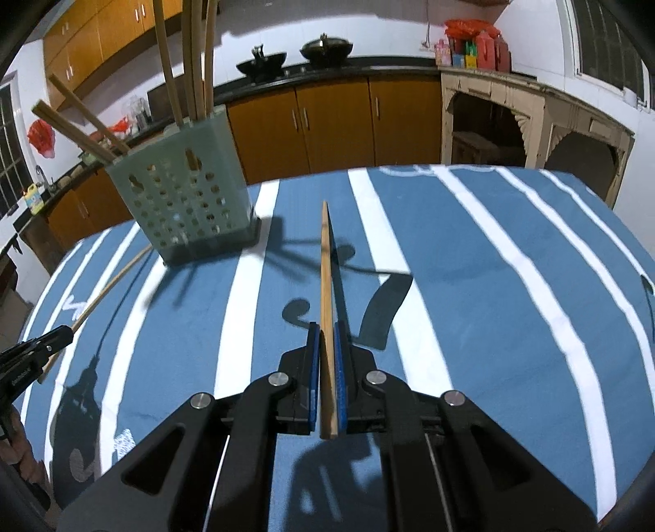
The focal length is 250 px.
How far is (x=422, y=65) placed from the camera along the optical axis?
129.6 centimetres

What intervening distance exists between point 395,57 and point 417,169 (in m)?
1.647

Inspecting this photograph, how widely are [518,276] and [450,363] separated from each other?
0.115 metres

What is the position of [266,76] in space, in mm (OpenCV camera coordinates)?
(-350, -1094, 1132)

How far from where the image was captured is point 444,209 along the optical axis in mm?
266

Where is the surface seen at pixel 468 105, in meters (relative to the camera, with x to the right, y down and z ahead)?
(0.781, -0.883, 1.021)

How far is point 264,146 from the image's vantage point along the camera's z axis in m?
1.242

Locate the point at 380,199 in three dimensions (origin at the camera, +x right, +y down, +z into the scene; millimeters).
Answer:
(64, -80, 294)

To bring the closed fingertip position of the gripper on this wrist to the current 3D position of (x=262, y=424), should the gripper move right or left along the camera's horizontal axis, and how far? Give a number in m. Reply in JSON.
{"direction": "left", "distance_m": 0.019}

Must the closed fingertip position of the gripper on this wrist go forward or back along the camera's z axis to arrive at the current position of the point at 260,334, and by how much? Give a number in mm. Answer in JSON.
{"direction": "forward", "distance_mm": 52}

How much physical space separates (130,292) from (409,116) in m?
1.411

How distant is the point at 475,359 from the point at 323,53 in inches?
61.12

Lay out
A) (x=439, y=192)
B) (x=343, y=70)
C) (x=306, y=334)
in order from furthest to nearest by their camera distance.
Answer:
(x=343, y=70), (x=439, y=192), (x=306, y=334)

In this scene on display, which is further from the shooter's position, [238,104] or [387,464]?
[238,104]

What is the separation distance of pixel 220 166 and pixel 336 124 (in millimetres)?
1194

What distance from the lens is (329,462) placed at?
11.1 cm

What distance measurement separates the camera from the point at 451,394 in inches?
2.61

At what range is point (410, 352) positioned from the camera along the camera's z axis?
0.155 metres

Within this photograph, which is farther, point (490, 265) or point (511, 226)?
point (511, 226)

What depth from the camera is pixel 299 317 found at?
7.42 inches

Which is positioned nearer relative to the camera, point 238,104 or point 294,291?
point 294,291

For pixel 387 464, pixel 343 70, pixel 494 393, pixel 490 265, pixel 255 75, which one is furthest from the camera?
pixel 255 75

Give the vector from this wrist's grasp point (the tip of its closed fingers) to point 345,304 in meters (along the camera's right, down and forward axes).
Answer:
(0.013, -0.007, 0.062)

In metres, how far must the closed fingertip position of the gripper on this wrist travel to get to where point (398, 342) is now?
0.059

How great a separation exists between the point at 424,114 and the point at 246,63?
1038 mm

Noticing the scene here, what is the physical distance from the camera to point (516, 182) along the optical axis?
30.4 cm

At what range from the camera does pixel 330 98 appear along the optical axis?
1.079 metres
